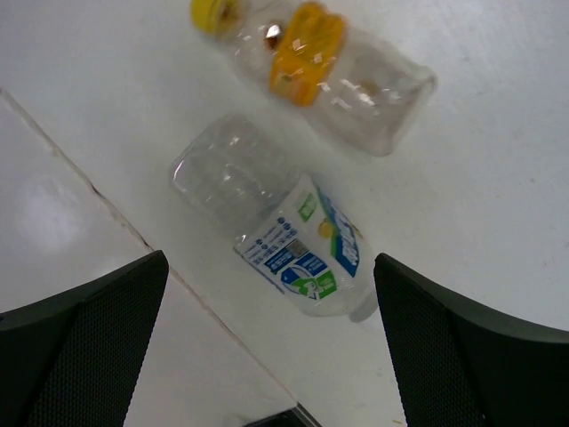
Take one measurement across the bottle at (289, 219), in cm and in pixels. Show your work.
Actual size ≈ 7.2 cm
Opposite edges: (245, 262), (320, 190)
Size in the image = sqrt((320 - 245)^2 + (262 - 190)^2) = 104 px
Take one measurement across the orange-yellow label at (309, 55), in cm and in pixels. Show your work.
Actual size ≈ 3.1 cm
Opposite edges: (281, 41), (332, 66)
Size in the image = sqrt((332 - 281)^2 + (66 - 41)^2) = 57 px
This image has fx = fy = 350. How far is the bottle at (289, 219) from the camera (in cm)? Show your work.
Distance = focal length * actual size / size in the image = 350 * 7.2 / 104 = 24.2 cm
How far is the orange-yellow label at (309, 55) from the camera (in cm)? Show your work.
Distance = focal length * actual size / size in the image = 350 * 3.1 / 57 = 19.0 cm
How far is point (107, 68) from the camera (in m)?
0.26
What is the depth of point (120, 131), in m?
0.28
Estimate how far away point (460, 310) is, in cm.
8.4
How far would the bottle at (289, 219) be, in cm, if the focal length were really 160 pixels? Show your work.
Distance = focal length * actual size / size in the image = 160 * 7.2 / 104 = 11.1 cm
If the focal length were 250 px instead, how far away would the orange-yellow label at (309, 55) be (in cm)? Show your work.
Distance = focal length * actual size / size in the image = 250 * 3.1 / 57 = 13.6 cm
